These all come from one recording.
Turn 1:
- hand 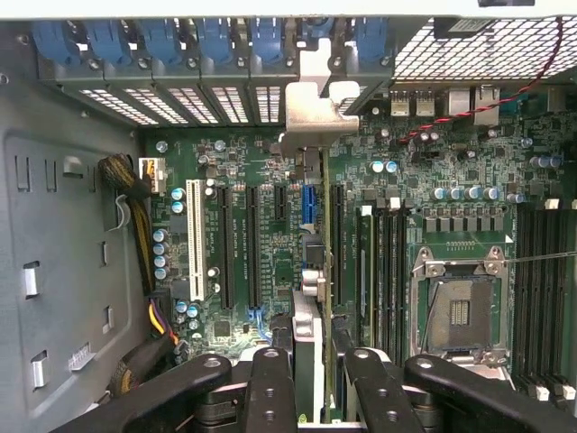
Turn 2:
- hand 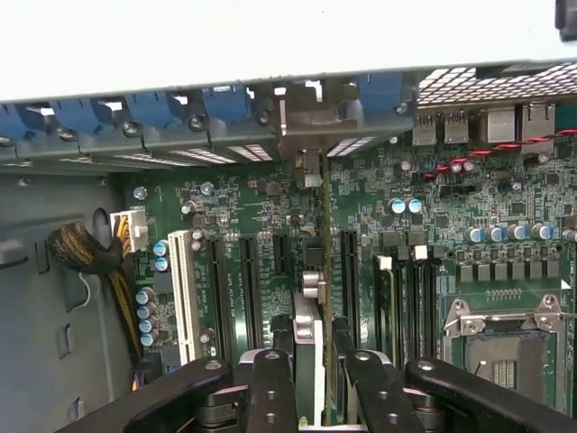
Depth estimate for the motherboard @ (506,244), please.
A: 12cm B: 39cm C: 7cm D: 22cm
D
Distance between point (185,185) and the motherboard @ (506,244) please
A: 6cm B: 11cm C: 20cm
C
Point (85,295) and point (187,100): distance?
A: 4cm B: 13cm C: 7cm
B
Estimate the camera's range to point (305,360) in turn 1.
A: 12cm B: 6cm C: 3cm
A
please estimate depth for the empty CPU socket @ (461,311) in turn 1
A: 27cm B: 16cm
A
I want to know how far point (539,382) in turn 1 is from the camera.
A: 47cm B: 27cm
B
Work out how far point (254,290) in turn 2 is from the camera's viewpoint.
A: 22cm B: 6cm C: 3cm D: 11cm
A
